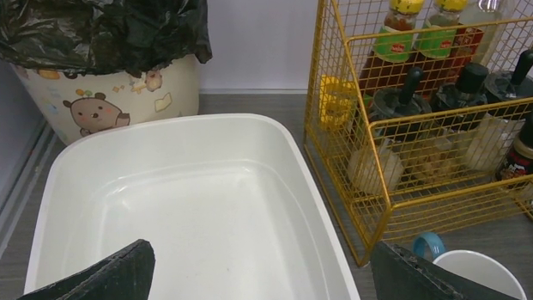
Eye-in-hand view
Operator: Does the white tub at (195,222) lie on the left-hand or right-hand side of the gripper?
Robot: Left
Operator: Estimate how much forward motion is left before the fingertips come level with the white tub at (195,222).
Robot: ~19.5 cm
